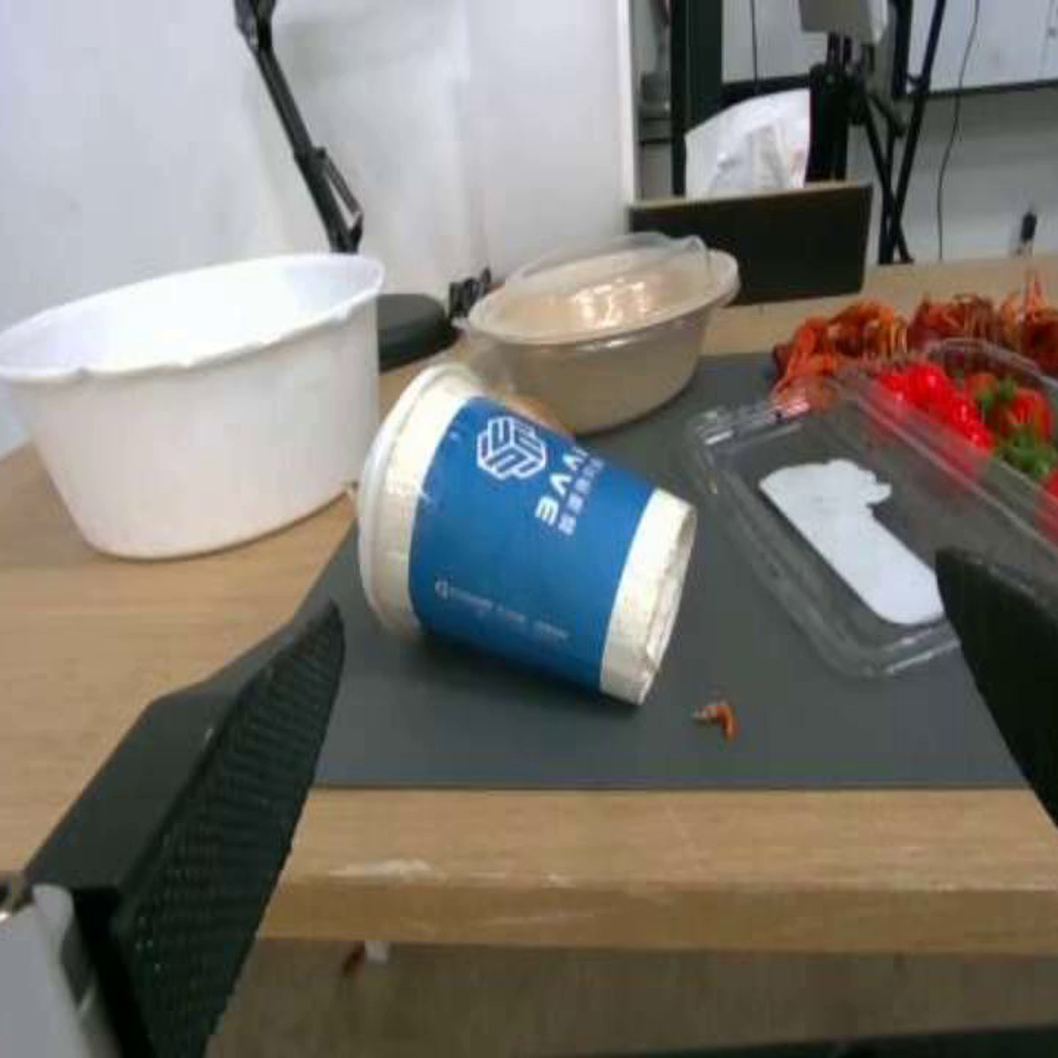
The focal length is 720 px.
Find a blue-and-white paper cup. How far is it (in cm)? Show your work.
Position in the image: (515, 545)
Opposite edges: (362, 478), (683, 575)
Apparent size = sqrt((683 - 362)**2 + (575 - 478)**2) = 335 px
True size ~ 13.1 cm
Depth = focal length * true size / apparent size = 720 * 13.1 / 335 = 28.2 cm
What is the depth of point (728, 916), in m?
0.216
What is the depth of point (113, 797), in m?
0.074
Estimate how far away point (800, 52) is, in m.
2.509
